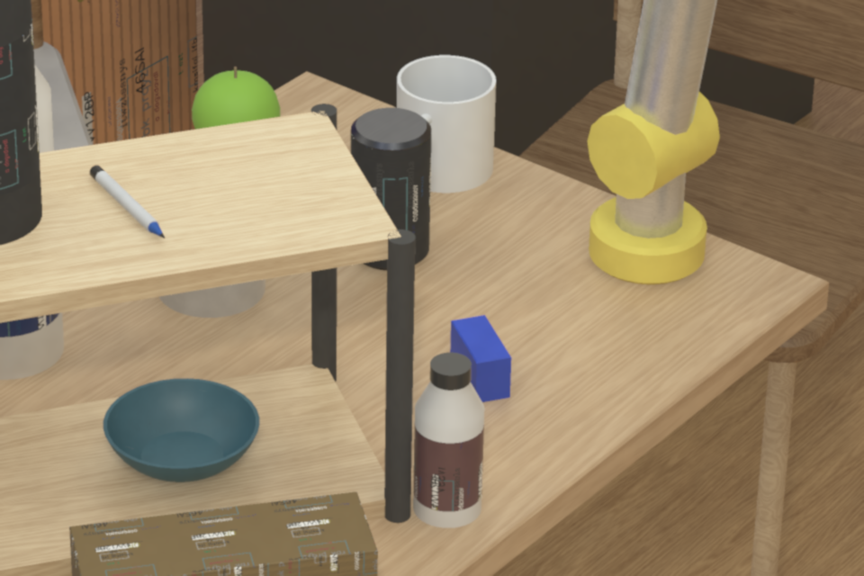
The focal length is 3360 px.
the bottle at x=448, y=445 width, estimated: 0.05 m
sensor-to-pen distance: 2.38 m
